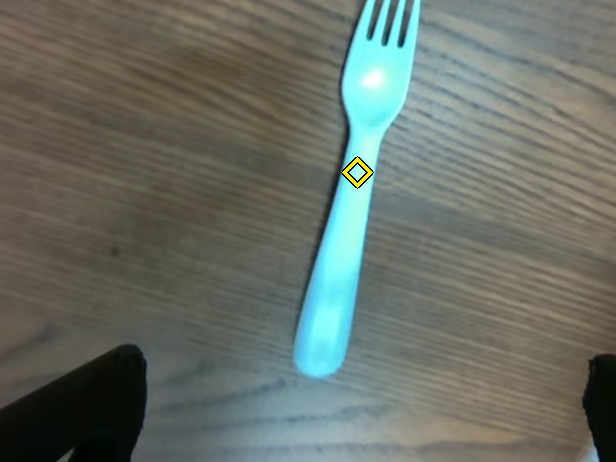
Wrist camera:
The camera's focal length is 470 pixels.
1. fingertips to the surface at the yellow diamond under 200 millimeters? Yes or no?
Yes
